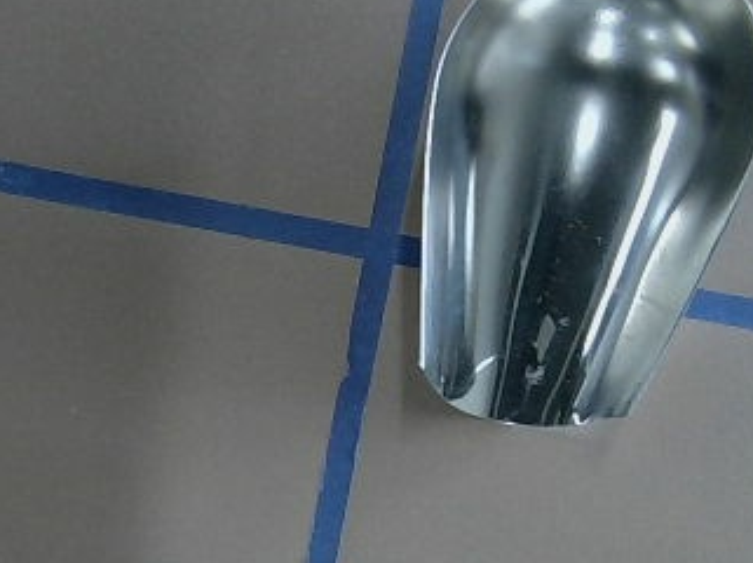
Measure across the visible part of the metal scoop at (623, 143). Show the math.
True size ≈ 9.3 cm
Opposite edges: (439, 71), (738, 188)
Size in the image = √((738 - 439)² + (188 - 71)²) = 321 px
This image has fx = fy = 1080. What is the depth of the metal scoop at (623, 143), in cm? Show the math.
Distance from the camera = focal length · true size / size in the image = 1080 · 9.3 / 321 = 31.3 cm
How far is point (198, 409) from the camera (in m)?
0.351
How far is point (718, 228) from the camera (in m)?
0.316
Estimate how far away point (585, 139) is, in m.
0.317
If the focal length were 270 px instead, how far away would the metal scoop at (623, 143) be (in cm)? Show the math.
Distance from the camera = focal length · true size / size in the image = 270 · 9.3 / 321 = 7.8 cm
